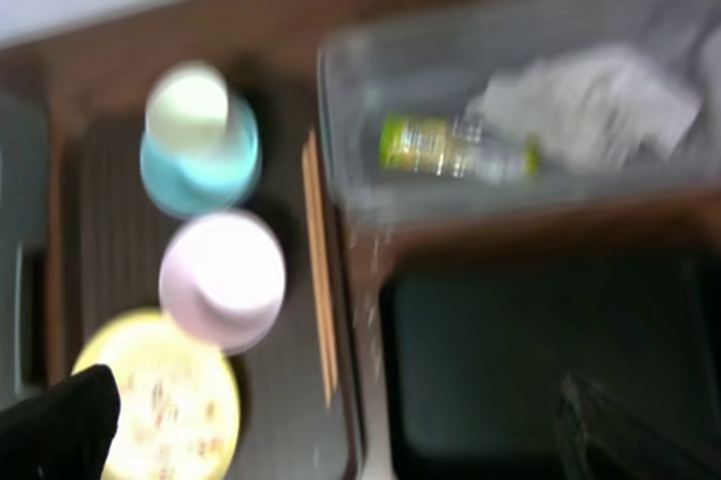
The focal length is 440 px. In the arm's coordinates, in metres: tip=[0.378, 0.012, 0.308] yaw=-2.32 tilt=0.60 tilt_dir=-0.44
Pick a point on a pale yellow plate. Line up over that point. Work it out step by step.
Pale yellow plate: at (138, 341)
Spot straight below the gripper: (404, 331)
Offset right in the picture ~ -0.264 m
Offset up in the picture ~ -0.014 m
Picture right, in the arm's axes = (cos(yaw), sin(yaw)) = (cos(-2.32), sin(-2.32)) = (-0.681, -0.732)
Picture up, in the arm's axes = (-sin(yaw), cos(yaw)) = (0.732, -0.681)
Move = offset right * picture right + offset up * picture up = -0.264 * (-0.681, -0.732) + (-0.014) * (0.732, -0.681) = (0.170, 0.203) m
New position = tip + move = (0.378, 0.012) + (0.170, 0.203) = (0.548, 0.215) m
Distance to move = sqrt(0.170**2 + 0.203**2) = 0.265 m
Lined up to begin with (within 0.02 m)? 0.265 >= 0.02, so no
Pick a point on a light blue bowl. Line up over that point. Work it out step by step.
Light blue bowl: at (195, 186)
Spot straight below the gripper: (404, 331)
Offset right in the picture ~ -0.204 m
Offset up in the picture ~ 0.142 m
Picture right, in the arm's axes = (cos(yaw), sin(yaw)) = (cos(-2.32), sin(-2.32)) = (-0.681, -0.732)
Picture up, in the arm's axes = (-sin(yaw), cos(yaw)) = (0.732, -0.681)
Move = offset right * picture right + offset up * picture up = -0.204 * (-0.681, -0.732) + 0.142 * (0.732, -0.681) = (0.243, 0.053) m
New position = tip + move = (0.378, 0.012) + (0.243, 0.053) = (0.621, 0.065) m
Distance to move = sqrt(0.243**2 + 0.053**2) = 0.249 m
Lined up to begin with (within 0.02 m)? 0.249 >= 0.02, so no
